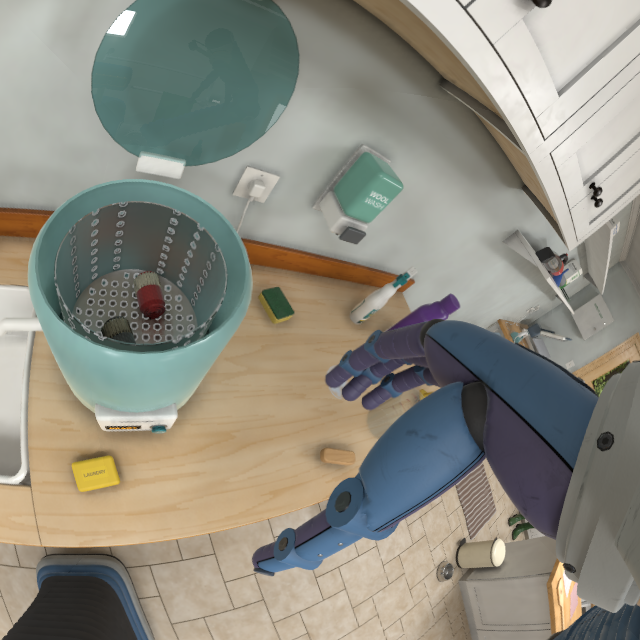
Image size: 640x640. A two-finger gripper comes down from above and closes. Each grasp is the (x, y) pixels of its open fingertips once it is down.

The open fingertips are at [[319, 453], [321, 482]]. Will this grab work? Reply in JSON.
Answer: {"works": false, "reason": "finger_hits_object"}

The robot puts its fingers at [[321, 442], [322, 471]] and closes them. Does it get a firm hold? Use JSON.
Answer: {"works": true}

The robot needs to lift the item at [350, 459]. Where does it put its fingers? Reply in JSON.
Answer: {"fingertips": [[333, 445], [335, 471]]}

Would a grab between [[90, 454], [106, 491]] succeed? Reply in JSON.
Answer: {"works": true}

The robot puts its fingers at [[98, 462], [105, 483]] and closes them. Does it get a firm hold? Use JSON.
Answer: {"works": false, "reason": "too_narrow"}

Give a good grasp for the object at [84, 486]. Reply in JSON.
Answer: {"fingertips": [[91, 453], [103, 494]]}

